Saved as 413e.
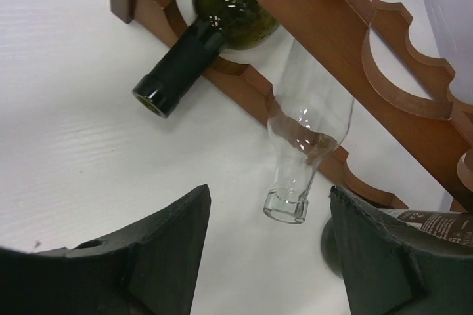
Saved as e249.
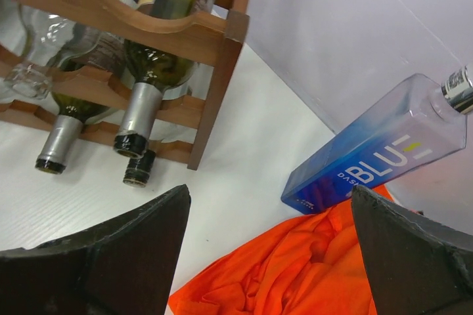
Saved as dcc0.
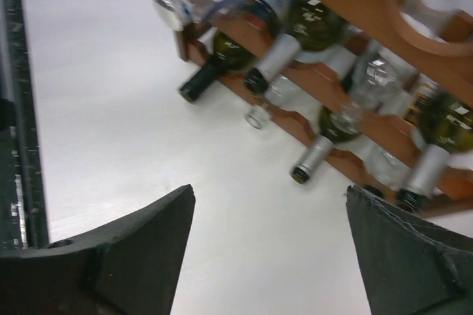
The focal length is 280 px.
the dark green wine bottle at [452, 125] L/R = right
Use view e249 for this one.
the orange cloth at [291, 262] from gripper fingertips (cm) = 24.7
